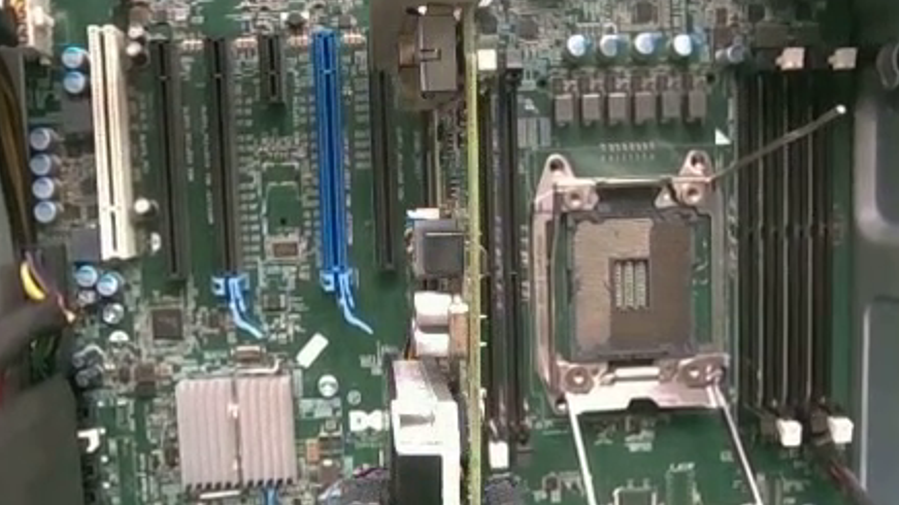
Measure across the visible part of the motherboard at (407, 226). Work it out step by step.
Physical size ≈ 31.6 cm
Edges: (42, 226), (844, 226)
Apparent size = 844 - 42 = 802 px
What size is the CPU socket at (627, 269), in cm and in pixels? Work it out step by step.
Physical size ≈ 8.7 cm
Edges: (626, 181), (630, 405)
Apparent size = √((630 - 626)² + (405 - 181)²) = 224 px
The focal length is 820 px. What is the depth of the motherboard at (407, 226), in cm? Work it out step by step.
Depth = focal length × physical size / apparent size = 820 × 31.6 / 802 = 32.3 cm
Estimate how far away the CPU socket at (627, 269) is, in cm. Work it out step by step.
Depth = focal length × physical size / apparent size = 820 × 8.7 / 224 = 31.8 cm
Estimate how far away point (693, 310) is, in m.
0.322
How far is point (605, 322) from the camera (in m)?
0.321
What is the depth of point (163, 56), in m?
0.303
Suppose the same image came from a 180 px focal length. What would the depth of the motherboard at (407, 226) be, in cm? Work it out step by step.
Depth = focal length × physical size / apparent size = 180 × 31.6 / 802 = 7.1 cm
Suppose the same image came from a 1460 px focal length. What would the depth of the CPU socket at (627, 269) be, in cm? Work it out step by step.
Depth = focal length × physical size / apparent size = 1460 × 8.7 / 224 = 56.7 cm
